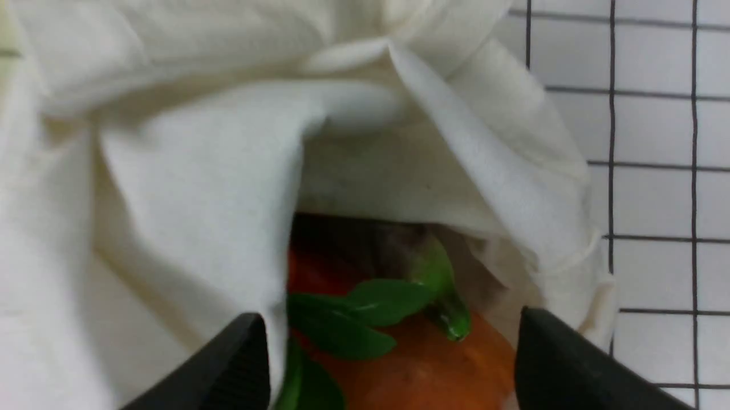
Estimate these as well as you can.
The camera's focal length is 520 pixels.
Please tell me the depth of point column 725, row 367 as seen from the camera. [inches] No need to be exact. about 4in
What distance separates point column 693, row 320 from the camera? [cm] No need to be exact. about 30cm
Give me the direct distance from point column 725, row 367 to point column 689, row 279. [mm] about 245mm
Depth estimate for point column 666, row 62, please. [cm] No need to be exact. about 31cm
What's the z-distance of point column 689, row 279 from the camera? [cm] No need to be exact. about 31cm
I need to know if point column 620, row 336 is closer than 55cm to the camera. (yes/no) yes
